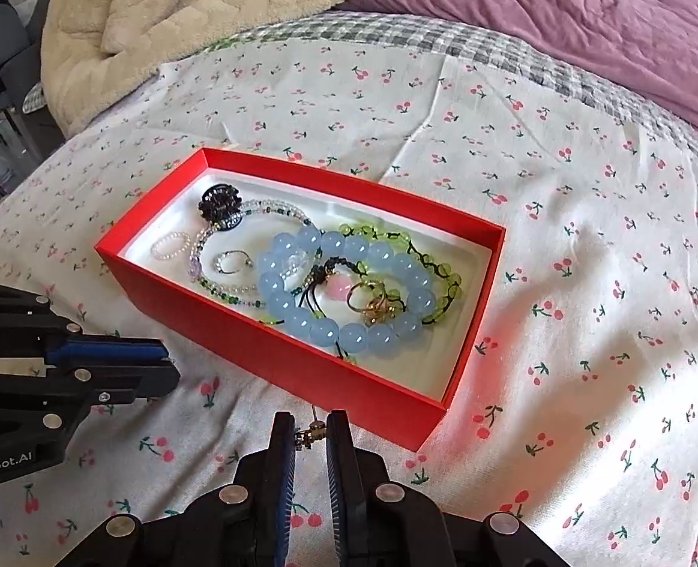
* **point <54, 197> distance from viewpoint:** 30.2 centimeters.
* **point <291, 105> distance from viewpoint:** 31.1 centimeters.
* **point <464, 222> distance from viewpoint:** 16.2 centimeters.
